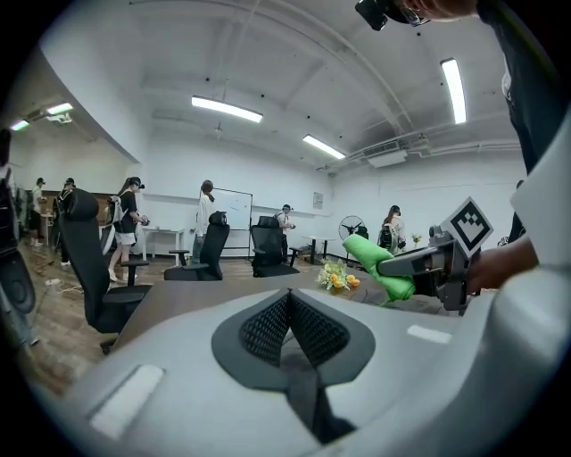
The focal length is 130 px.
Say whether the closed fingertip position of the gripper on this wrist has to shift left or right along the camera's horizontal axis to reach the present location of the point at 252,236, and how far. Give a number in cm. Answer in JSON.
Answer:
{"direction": "left", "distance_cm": 45.7}

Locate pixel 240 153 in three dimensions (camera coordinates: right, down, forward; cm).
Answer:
(-115.5, -181.2, 309.6)

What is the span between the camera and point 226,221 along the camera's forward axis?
1441 millimetres

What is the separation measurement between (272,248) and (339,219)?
314.0 centimetres

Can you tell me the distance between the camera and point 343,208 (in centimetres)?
418.4

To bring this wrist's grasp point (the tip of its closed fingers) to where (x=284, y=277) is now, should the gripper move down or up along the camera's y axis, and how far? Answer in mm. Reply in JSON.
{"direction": "down", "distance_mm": 240}

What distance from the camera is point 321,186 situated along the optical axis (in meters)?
4.404

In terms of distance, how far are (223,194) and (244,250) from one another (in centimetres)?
148.2

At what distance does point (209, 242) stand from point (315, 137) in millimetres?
2541

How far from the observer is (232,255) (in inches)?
125.88

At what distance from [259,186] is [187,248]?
231.6 centimetres

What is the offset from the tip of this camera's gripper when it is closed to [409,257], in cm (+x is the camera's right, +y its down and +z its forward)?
(17.9, -0.3, 4.8)

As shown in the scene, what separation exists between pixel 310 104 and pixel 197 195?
3.038m

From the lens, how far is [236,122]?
8.030 feet

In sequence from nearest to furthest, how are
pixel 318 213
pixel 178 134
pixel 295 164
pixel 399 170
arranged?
1. pixel 178 134
2. pixel 399 170
3. pixel 295 164
4. pixel 318 213

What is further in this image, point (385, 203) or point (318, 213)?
point (318, 213)

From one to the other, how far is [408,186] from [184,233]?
5.386m

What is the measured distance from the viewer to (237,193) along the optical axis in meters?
2.949

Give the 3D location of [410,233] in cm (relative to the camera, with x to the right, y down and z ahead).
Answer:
(286.5, 21.0, 243.8)

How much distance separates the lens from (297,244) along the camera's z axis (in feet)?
13.352

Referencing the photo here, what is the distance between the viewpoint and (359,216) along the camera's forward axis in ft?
12.140

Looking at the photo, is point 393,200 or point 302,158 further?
point 302,158

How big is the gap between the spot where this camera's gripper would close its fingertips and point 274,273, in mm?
1485

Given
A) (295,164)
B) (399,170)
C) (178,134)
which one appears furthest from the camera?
(295,164)

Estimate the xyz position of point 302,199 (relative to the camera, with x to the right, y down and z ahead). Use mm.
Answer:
(488, -759, 4044)

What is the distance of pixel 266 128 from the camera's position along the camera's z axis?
2.709m

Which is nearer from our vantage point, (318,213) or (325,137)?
(325,137)
